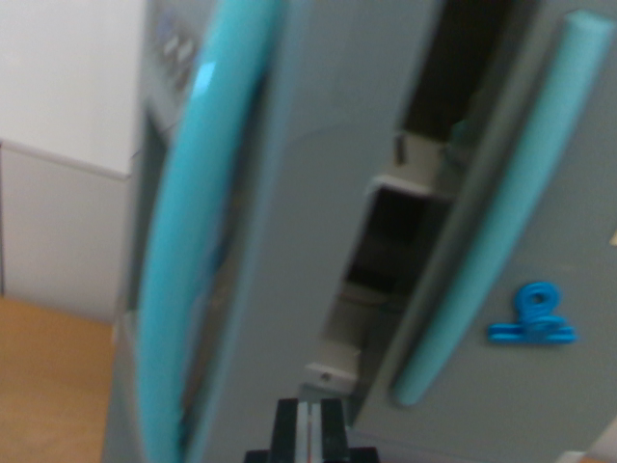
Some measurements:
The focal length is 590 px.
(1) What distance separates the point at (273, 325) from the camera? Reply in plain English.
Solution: Somewhere near 9.9 in.
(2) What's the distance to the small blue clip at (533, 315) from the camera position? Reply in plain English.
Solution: About 14.2 in from the camera.
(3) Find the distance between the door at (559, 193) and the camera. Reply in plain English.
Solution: 12.6 in from the camera.
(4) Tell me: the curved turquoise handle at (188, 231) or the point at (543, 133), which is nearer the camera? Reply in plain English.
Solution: The curved turquoise handle at (188, 231) is closest.
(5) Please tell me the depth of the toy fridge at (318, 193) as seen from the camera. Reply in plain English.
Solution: 8.6 in or so.
